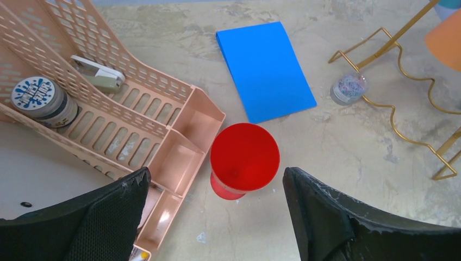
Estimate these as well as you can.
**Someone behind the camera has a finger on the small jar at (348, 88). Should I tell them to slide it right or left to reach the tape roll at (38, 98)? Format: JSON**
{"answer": "left"}

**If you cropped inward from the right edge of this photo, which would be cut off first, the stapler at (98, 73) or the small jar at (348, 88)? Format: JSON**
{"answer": "the small jar"}

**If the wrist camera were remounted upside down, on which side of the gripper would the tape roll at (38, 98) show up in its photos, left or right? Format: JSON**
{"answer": "right"}

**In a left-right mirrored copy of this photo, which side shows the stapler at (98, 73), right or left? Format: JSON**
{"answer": "right"}

